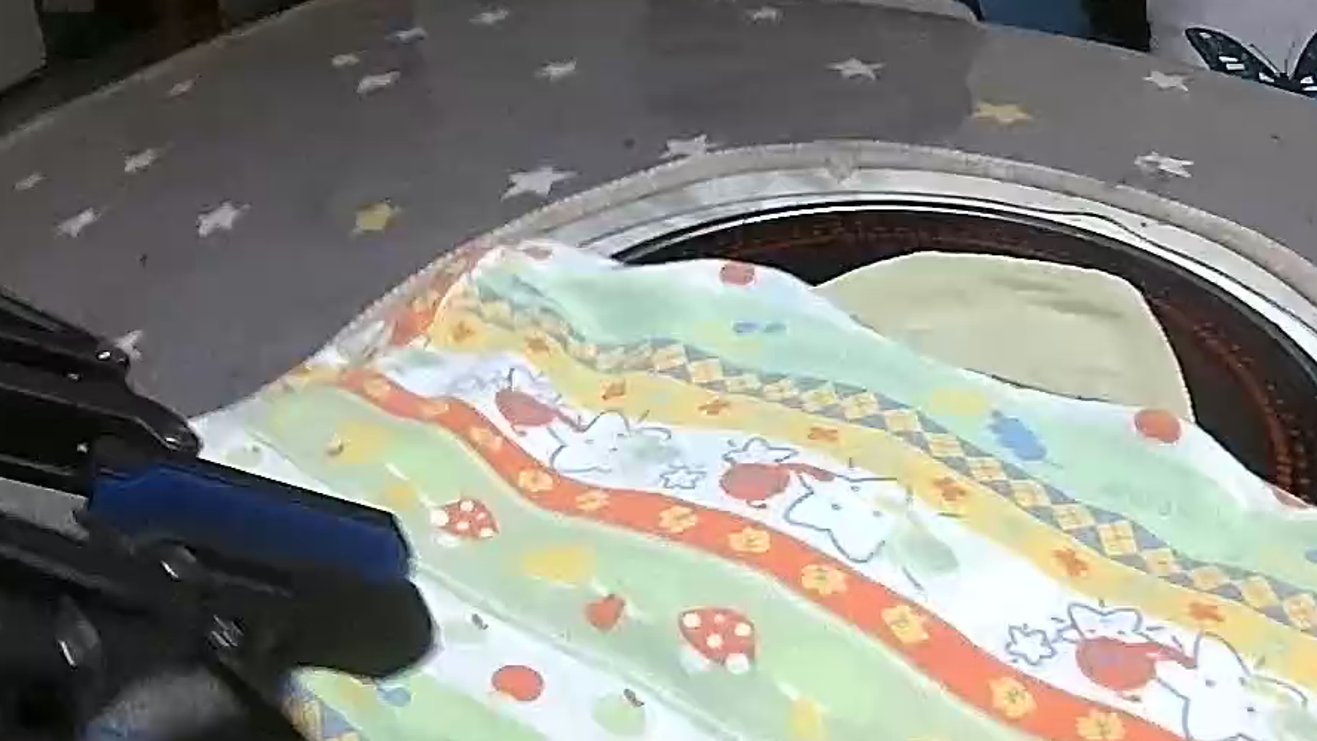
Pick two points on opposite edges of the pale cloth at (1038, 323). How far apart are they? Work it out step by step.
Actual span ~ 9.9 cm
Edge pixels: (836, 277), (1175, 355)
Span in the image = sqrt((1175 - 836)**2 + (355 - 277)**2) = 348 px
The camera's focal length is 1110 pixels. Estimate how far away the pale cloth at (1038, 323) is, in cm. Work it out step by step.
Depth = focal length * actual span / span in the image = 1110 * 9.9 / 348 = 31.6 cm
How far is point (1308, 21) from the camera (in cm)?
119.4
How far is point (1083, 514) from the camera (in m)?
0.213
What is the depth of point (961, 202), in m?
0.361
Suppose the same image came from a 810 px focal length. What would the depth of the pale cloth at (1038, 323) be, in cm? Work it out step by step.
Depth = focal length * actual span / span in the image = 810 * 9.9 / 348 = 23.0 cm
